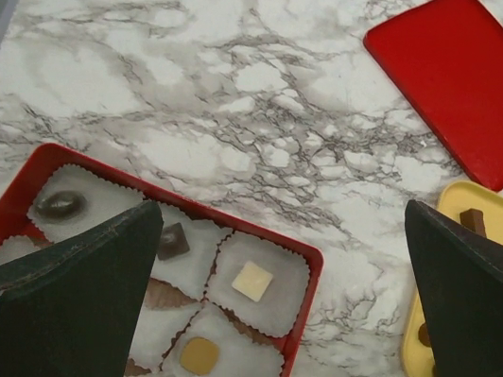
What is the Euclidean distance from the gripper fingertips to the red box near (7, 223)? A rough figure will do. Answer: 285 millimetres
What is the Euclidean distance from the gripper fingertips to the cream square near (251, 281)? A rough figure will do. Answer: 226 millimetres
